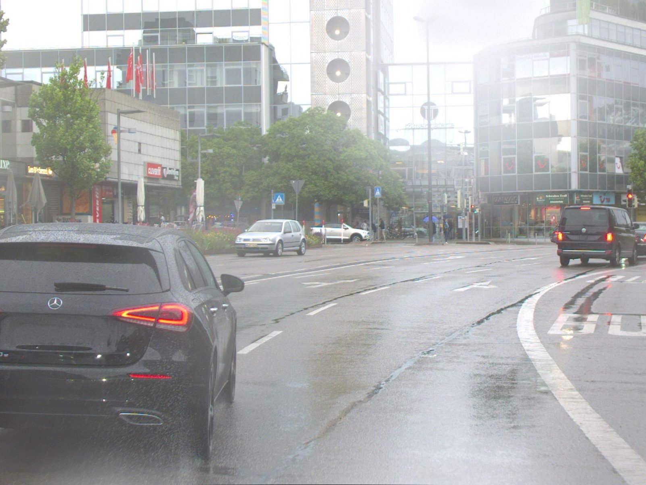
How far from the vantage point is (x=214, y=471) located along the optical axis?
790 cm

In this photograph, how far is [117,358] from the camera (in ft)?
24.6

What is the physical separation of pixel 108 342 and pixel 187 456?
75 cm

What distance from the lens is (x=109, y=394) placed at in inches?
295

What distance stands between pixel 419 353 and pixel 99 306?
8670 mm

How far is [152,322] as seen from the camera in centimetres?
747

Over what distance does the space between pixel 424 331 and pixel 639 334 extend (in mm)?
2929

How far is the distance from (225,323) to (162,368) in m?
0.43

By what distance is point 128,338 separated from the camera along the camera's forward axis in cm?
754

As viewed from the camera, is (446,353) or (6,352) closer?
(6,352)

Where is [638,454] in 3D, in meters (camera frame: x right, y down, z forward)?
(2.10, 1.40, 9.25)

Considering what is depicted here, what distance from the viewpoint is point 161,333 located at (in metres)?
7.56

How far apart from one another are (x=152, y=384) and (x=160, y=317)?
0.39m

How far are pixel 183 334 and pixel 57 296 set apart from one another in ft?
2.39

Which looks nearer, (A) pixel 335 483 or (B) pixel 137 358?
(B) pixel 137 358

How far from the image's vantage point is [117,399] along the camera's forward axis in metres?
7.49

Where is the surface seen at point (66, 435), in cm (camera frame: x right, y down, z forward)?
(-138, 103, 745)

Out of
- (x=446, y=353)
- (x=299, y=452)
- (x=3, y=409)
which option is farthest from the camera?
(x=446, y=353)

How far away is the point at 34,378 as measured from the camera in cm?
746

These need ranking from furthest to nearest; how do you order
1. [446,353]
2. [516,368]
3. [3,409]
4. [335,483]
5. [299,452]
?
1. [446,353]
2. [516,368]
3. [299,452]
4. [335,483]
5. [3,409]

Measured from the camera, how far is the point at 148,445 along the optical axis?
24.7 ft

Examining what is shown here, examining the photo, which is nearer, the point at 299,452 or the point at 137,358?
the point at 137,358

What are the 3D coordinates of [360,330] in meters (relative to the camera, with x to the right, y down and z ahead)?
(0.50, 1.17, 18.49)
